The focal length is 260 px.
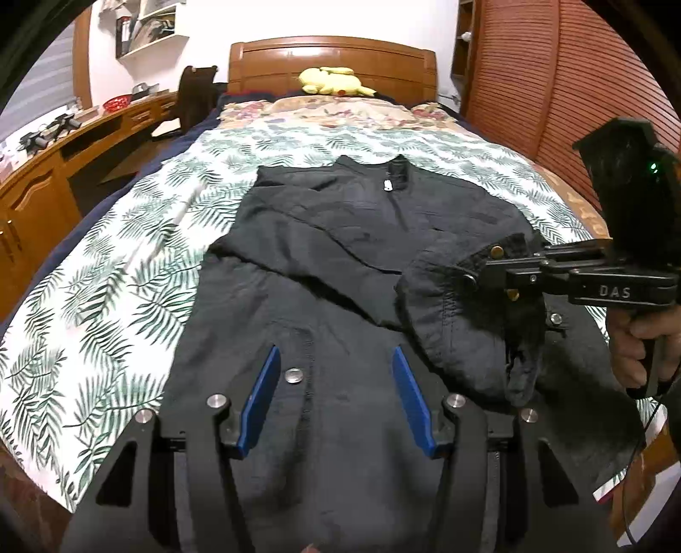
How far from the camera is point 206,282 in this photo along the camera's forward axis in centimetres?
26.7

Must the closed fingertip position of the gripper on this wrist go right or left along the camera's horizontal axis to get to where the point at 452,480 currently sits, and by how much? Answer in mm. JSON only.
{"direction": "right", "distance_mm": 28}

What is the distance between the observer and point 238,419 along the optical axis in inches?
2.67

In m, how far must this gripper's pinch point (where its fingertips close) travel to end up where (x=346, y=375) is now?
0.08

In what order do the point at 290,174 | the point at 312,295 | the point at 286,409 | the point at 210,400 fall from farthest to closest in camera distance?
the point at 290,174 → the point at 312,295 → the point at 286,409 → the point at 210,400

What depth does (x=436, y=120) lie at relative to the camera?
1206 mm

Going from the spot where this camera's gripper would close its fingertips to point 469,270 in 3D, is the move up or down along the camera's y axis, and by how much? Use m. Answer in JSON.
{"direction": "up", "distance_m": 0.043}

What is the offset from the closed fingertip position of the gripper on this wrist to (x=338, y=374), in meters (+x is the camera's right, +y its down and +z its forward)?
(0.000, 0.037, 0.068)

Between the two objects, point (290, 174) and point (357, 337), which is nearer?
point (357, 337)

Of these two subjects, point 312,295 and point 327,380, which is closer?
point 327,380

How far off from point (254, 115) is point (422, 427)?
1.48 m

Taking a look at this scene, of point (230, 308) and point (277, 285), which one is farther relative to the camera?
point (277, 285)

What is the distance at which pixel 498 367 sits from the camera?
159mm

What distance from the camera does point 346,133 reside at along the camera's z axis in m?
0.77

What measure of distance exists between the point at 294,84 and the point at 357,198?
149.2 cm

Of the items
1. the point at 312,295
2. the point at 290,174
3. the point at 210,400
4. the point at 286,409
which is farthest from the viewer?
the point at 290,174

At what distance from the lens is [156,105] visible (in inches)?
42.81

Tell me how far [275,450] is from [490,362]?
163 mm

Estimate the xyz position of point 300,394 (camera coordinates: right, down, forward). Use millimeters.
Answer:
(-28, 84, 182)

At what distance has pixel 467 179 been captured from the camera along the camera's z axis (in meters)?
0.57

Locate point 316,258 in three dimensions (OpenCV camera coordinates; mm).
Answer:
(-23, -25, 277)

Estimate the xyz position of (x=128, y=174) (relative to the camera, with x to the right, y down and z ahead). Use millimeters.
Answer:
(-952, -490, 821)

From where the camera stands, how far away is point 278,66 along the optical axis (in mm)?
1254

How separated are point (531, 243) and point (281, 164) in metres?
0.52

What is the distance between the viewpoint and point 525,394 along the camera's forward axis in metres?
0.15

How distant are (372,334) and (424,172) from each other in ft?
1.45

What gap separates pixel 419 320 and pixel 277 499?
169 millimetres
